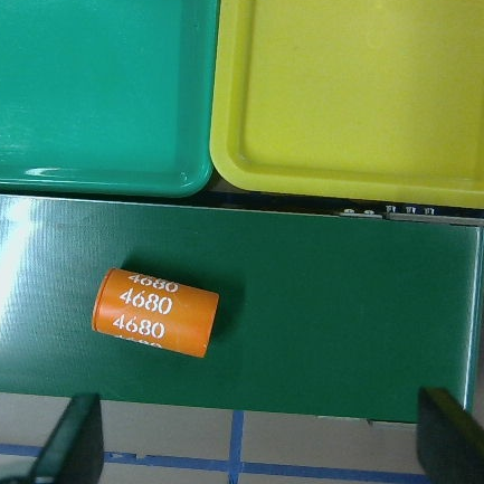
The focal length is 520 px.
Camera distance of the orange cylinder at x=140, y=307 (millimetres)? 363 millimetres.
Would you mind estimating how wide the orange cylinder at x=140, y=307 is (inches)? 1.8 inches.
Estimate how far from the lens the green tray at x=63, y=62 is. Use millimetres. 448 millimetres.
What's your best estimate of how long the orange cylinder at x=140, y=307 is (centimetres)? 8.3 centimetres.
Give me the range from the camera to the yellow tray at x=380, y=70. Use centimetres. 44.3 centimetres.
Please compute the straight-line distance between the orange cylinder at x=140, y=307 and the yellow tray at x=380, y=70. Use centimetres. 28.0 centimetres.
